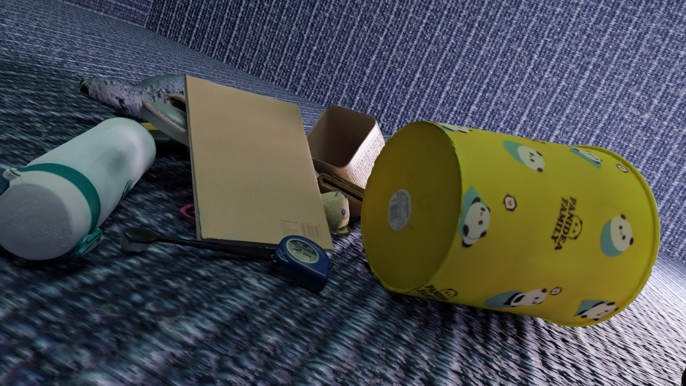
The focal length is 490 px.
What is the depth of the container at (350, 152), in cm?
70.8
